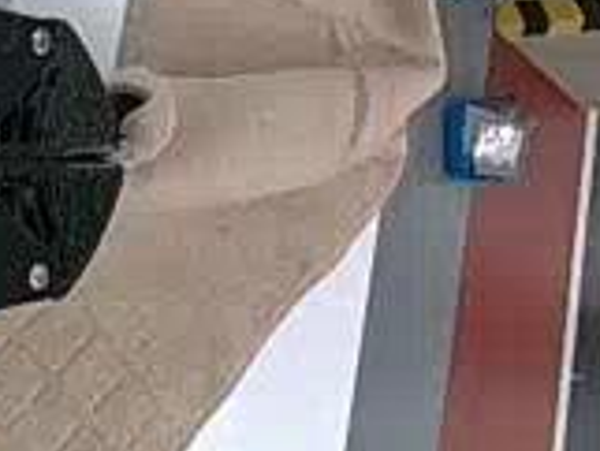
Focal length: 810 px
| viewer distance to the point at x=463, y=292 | 2.30 m. |
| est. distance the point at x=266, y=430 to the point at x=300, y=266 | 0.10 m. |
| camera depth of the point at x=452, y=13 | 2.17 m. |
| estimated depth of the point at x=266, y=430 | 0.49 m. |
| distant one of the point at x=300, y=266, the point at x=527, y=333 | The point at x=527, y=333. |
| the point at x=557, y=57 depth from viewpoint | 2.50 m. |
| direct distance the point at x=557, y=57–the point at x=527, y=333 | 0.91 m. |
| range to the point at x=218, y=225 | 0.43 m. |
